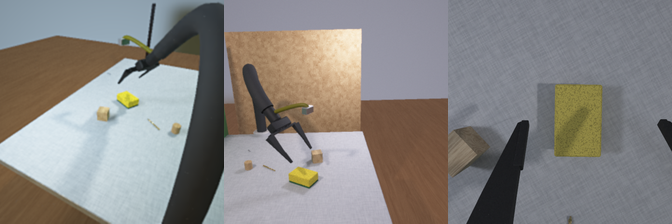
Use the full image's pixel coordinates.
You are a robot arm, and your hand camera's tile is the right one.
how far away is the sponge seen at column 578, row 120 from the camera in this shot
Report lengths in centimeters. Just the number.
21.5
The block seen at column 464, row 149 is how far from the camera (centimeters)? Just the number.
21.0
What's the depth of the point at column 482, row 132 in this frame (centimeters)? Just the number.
25.0
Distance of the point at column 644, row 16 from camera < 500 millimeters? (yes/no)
Yes.
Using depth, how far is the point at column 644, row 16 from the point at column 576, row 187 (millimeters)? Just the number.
262
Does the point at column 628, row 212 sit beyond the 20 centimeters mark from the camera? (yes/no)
Yes.
